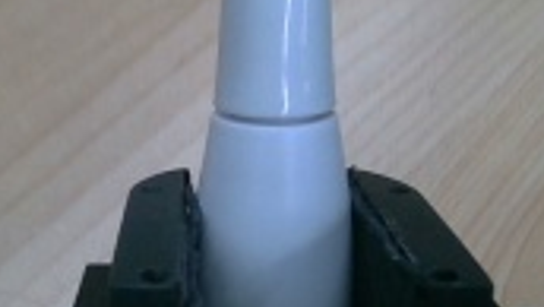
**Question:** Can you tell how far point (415, 99) is from the camera (cm)?
**Answer:** 21.3

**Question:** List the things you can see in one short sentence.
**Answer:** I can see a pale tapered plastic object, two black gripper fingers and a wood-grain surface.

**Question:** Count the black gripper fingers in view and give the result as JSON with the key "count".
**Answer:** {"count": 2}

**Question:** How far does the camera sit from point (504, 289) (cm)?
**Answer:** 19.7

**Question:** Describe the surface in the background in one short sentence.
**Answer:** It is a light brown surface with a wood grain.

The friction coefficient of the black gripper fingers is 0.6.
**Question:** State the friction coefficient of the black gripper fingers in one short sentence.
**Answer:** The friction coefficient of the black gripper fingers is 0.6.

**Question:** How far is the spot near (273, 286) from where the picture was taken (cm)?
**Answer:** 9.2

